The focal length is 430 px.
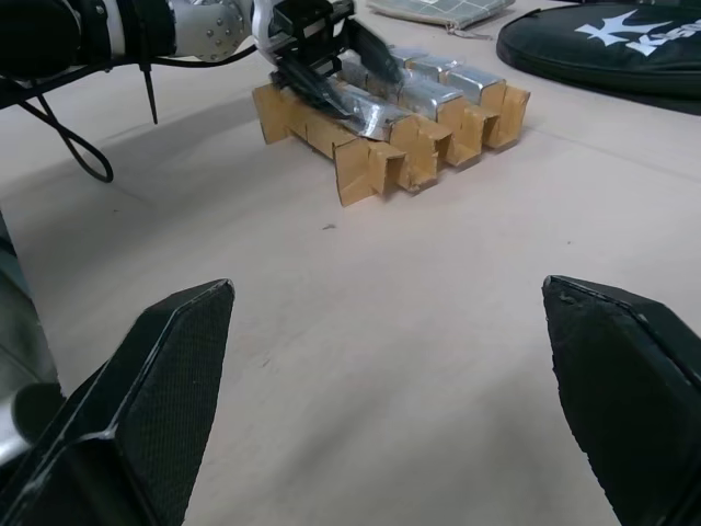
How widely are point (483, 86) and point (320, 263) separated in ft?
0.634

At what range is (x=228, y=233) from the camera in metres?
0.311

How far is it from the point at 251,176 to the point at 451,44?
0.358m

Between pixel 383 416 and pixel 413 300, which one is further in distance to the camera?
pixel 413 300

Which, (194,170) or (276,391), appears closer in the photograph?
(276,391)

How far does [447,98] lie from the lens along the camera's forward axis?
0.322 m

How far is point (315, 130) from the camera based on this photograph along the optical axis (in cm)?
36.4

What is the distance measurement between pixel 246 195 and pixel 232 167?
53 millimetres

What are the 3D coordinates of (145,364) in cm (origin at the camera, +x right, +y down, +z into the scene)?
(-2.9, 1.5, 6.3)

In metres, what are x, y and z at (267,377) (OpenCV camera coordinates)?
(-0.039, 0.058, 0.216)

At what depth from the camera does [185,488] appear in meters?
0.071

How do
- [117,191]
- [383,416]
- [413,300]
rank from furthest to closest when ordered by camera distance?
[117,191]
[413,300]
[383,416]

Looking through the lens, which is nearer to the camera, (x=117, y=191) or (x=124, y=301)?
(x=124, y=301)

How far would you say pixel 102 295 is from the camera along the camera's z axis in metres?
0.279

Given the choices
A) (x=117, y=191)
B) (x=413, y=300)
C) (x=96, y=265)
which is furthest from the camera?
(x=117, y=191)

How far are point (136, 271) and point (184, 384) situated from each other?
9.80 inches

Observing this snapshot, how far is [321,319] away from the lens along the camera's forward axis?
0.789ft

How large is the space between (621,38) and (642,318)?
1.571 feet

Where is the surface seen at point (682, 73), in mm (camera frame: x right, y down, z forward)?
(284, -156, 364)

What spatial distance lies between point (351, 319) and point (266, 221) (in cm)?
11.6

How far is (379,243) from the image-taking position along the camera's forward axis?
0.930ft

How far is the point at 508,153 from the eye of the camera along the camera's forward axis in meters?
0.350

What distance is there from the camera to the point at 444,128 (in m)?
0.315
